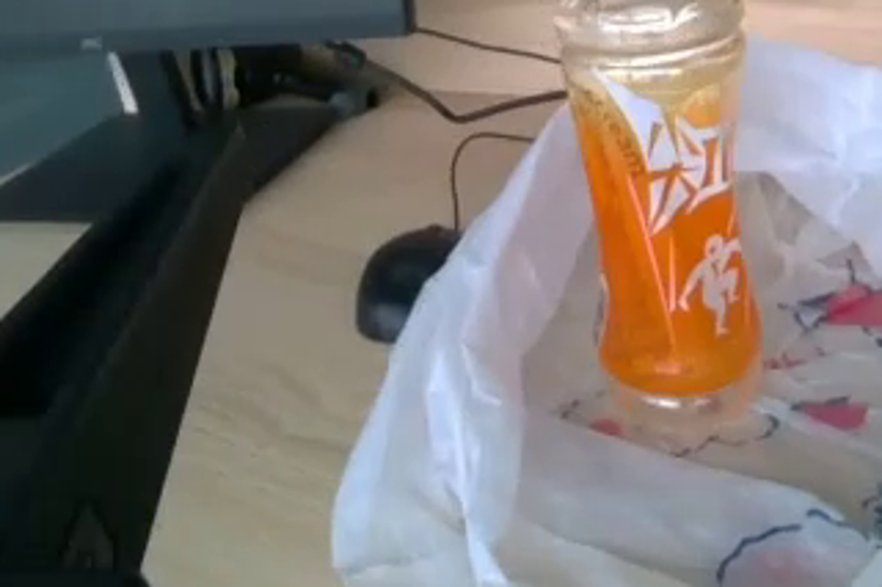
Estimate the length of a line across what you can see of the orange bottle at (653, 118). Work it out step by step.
Real size ≈ 5.8 cm
Edge pixels: (576, 124), (735, 112)
Size in pixels = √((735 − 576)² + (124 − 112)²) = 159 px
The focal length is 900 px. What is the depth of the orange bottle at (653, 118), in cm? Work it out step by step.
Distance = focal length × real size / size in pixels = 900 × 5.8 / 159 = 32.8 cm
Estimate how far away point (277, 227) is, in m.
0.61
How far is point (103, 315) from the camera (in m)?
0.08
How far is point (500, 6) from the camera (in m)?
0.74
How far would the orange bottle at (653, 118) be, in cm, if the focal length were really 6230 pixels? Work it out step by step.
Distance = focal length × real size / size in pixels = 6230 × 5.8 / 159 = 227.3 cm
